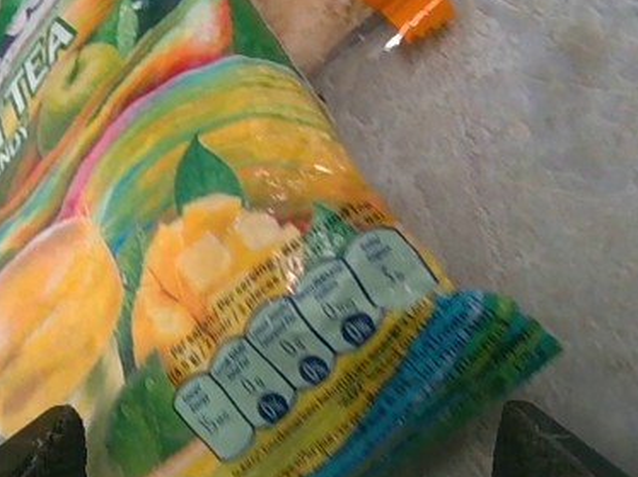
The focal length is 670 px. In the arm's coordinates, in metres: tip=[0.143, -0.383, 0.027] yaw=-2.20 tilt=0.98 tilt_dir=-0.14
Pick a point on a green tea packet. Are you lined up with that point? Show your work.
Green tea packet: at (198, 295)
Where the gripper would land if lowered straight down: (290, 442)
Offset right in the picture ≈ -0.006 m
Offset up in the picture ≈ 0.019 m
Picture right, in the arm's axes = (cos(yaw), sin(yaw)) = (cos(-2.20), sin(-2.20)) = (-0.589, -0.808)
Picture up, in the arm's axes = (-sin(yaw), cos(yaw)) = (0.808, -0.589)
Move = offset right × picture right + offset up × picture up = -0.006 × (-0.589, -0.808) + 0.019 × (0.808, -0.589) = (0.019, -0.006) m
New position = tip + move = (0.143, -0.383) + (0.019, -0.006) = (0.162, -0.389) m
Length of the move = √(0.019² + (-0.006)²) = 0.01992 m
Lined up (within 0.02 m)? 0.01992 < 0.02, so yes
